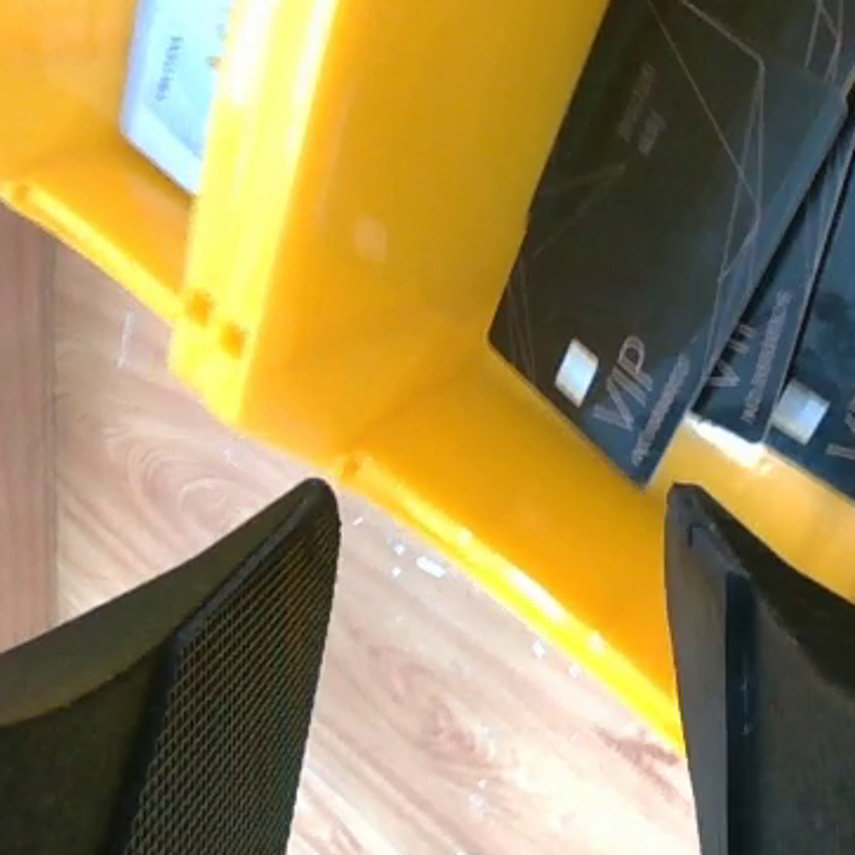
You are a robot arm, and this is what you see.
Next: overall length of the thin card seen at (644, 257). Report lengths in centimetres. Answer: ~8.2cm.
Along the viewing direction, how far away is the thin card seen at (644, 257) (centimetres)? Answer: ~19.4cm.
